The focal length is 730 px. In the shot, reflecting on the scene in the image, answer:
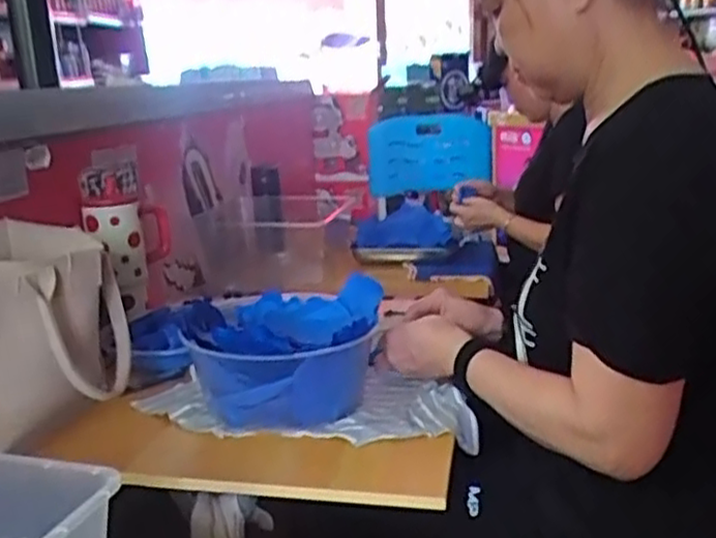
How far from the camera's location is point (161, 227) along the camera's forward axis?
120.8cm

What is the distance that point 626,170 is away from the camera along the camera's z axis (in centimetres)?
68.8

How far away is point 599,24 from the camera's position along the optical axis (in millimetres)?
744

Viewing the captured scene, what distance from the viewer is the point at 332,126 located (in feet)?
8.494

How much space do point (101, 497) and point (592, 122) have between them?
0.605m

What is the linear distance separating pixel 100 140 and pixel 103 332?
1.155ft

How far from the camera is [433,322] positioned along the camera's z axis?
2.782 ft

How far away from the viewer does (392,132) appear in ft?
8.015

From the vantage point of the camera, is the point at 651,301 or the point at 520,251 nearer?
the point at 651,301

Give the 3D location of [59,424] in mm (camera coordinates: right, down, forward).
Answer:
(-331, 173, 804)

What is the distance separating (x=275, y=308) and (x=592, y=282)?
417 mm

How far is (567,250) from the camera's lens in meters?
0.714

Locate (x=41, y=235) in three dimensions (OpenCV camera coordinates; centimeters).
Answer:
(-36.8, -3.9, 84.5)

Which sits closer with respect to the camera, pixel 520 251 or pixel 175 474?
pixel 175 474

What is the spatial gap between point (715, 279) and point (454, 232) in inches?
38.17

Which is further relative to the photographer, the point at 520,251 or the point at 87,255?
the point at 520,251

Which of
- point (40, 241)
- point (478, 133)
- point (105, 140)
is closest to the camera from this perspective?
point (40, 241)

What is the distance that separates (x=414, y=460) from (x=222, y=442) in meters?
0.207

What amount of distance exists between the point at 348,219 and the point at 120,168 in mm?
641

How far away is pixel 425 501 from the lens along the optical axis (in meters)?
0.671

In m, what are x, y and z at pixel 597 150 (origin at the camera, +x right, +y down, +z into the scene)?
(0.230, -0.114, 0.698)

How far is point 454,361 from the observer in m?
0.825

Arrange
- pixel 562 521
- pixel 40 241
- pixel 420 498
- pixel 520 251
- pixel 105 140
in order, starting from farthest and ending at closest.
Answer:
pixel 520 251
pixel 105 140
pixel 40 241
pixel 562 521
pixel 420 498
